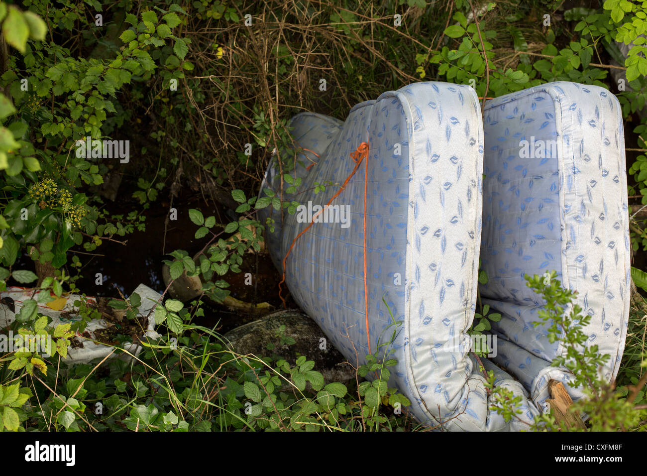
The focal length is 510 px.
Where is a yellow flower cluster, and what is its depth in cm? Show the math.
Location: (57, 200)
Endpoints: (33, 184), (83, 217)
Span in pixels = √((83 - 33)² + (217 - 184)²) = 60 px
Actual span ≈ 14.9 cm
Distance from the camera = focal length · actual span / span in pixels = 510 · 14.9 / 60 = 126.7 cm
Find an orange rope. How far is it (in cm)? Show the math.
Location: (358, 159)
Endpoints: (360, 144), (368, 351)
Span in pixels = √((368 - 360)² + (351 - 144)²) = 207 px
Actual span ≈ 58.9 cm
Distance from the camera = focal length · actual span / span in pixels = 510 · 58.9 / 207 = 145.1 cm
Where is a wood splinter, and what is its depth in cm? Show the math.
Location: (563, 406)
Endpoints: (549, 381), (576, 428)
Span in pixels = √((576 - 549)² + (428 - 381)²) = 54 px
Actual span ≈ 13.2 cm
Distance from the camera = focal length · actual span / span in pixels = 510 · 13.2 / 54 = 124.7 cm
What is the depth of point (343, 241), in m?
1.489
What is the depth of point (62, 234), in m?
1.262
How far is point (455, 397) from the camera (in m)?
1.304
